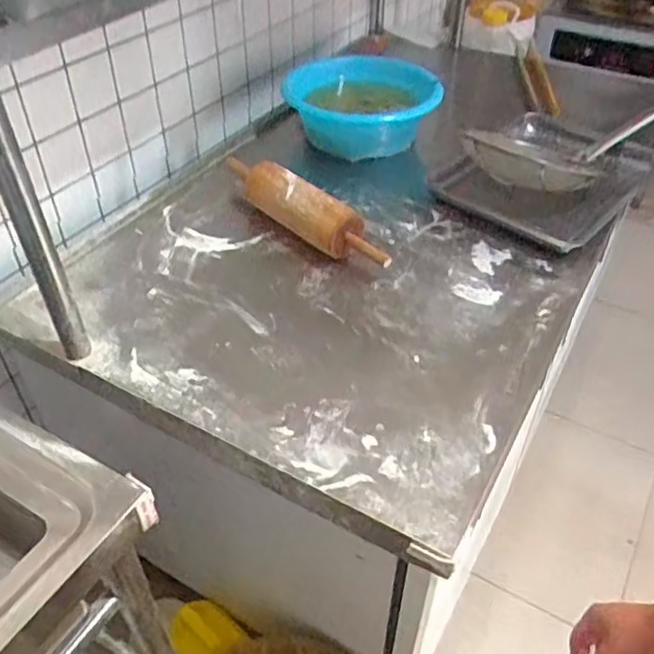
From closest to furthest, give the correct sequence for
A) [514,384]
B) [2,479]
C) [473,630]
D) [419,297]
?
[2,479] < [514,384] < [419,297] < [473,630]

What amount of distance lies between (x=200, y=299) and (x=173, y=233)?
0.22 metres

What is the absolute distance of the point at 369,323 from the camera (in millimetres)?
1033

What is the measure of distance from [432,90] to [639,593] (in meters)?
1.36

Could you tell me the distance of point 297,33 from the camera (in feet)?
6.12

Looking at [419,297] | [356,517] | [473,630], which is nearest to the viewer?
[356,517]

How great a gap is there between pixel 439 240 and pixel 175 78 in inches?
27.88

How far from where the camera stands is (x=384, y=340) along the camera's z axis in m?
0.99

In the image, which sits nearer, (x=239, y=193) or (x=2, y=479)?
(x=2, y=479)

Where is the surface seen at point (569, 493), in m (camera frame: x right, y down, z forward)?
(0.681, 0.466, 1.805)

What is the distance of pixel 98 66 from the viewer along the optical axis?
120.5 centimetres

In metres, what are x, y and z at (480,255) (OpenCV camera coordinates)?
(0.275, -0.129, 1.158)

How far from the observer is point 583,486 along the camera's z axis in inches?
72.25

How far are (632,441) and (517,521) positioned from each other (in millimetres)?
526

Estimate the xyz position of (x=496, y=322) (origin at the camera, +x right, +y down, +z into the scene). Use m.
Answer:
(0.272, -0.008, 1.034)

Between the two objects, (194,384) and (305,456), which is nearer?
(305,456)

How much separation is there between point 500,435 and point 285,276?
0.46 m

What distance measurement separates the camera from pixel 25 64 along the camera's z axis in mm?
1079

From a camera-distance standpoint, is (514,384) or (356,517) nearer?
(356,517)

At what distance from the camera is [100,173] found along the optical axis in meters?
1.31

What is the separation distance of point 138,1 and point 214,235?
456 mm

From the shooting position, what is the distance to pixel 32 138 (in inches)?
45.20

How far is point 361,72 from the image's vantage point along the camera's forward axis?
66.24 inches
